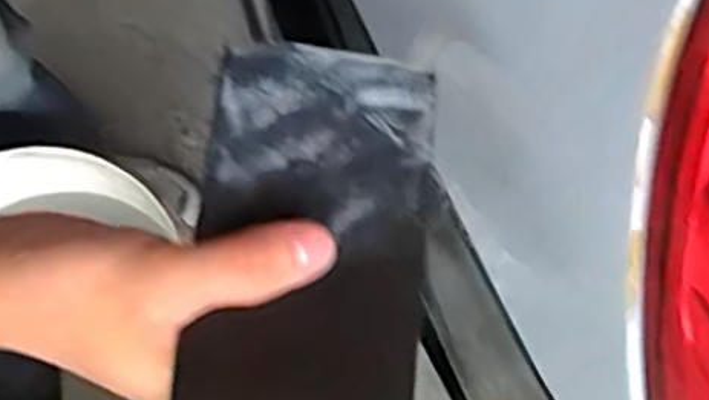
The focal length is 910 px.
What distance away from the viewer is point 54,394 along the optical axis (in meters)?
0.886

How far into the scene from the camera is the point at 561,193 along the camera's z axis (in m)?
0.365

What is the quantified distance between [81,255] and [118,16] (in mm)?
1069

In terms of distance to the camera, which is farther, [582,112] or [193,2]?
[193,2]

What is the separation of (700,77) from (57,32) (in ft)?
3.644

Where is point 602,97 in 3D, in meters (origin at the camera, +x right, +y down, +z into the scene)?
(0.088, -0.036, 0.320)

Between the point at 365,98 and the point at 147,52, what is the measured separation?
3.351ft

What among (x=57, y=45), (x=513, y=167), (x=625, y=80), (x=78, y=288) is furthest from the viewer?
(x=57, y=45)

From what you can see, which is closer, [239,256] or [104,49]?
[239,256]

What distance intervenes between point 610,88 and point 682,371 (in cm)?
10.0

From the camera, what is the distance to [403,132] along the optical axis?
1.030ft

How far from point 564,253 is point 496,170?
46mm

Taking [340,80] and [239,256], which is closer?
[239,256]

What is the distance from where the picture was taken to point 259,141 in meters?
0.312

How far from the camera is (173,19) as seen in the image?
1306 mm

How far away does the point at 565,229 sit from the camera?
0.372m

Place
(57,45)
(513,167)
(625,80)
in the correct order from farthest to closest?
(57,45), (513,167), (625,80)

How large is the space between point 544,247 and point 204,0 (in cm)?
103.2

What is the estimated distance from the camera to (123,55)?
4.161 feet

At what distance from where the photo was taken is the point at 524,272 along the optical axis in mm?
398

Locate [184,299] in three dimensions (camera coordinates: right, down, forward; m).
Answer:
(-0.051, 0.030, 0.274)

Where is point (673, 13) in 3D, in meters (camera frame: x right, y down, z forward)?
(0.093, -0.055, 0.265)

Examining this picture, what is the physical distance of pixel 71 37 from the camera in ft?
4.093
